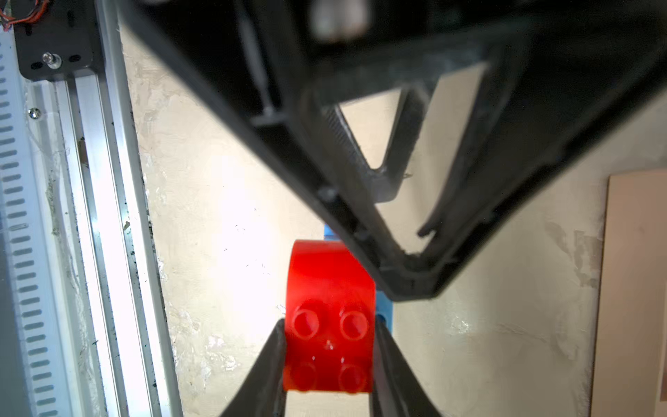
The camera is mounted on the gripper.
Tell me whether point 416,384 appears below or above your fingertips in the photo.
below
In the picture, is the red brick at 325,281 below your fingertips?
no
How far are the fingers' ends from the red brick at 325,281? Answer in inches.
1.2 inches
